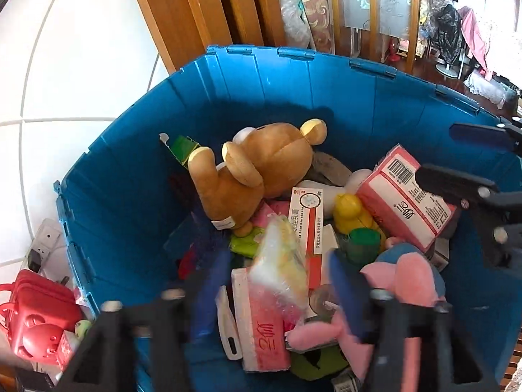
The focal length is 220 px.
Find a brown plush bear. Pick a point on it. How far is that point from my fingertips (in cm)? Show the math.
Where the fingertips would meet: at (274, 251), depth ≈ 13.1 cm
Brown plush bear: at (267, 160), depth ≈ 26.4 cm
Ahead = object depth − fingertip depth = 26.4 − 13.1 = 13.3 cm
Right of the fingertips ≈ -0.9 cm
Down from the fingertips ≈ -7.5 cm
Distance = √(ahead² + right² + down²) = √(13.3² + (-0.9)² + (-7.5)²) = 15.3 cm
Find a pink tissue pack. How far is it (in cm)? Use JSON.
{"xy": [411, 213], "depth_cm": 21.3}
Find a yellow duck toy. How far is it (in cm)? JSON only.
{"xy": [349, 213], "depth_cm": 26.0}
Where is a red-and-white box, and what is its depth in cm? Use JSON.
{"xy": [307, 207], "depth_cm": 26.0}
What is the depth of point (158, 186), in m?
0.408
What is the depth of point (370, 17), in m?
0.796
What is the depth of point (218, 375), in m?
0.139
